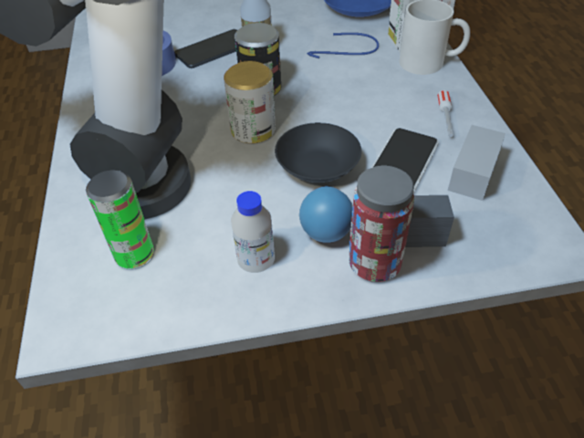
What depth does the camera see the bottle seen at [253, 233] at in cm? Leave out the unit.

66.5

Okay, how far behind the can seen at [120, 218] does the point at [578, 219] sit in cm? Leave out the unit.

132.8

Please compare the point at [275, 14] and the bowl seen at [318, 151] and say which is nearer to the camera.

bowl seen at [318, 151]

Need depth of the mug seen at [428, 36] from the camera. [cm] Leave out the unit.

96.2

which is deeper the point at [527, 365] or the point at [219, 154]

point at [527, 365]

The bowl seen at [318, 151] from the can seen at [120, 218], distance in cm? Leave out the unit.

34.2

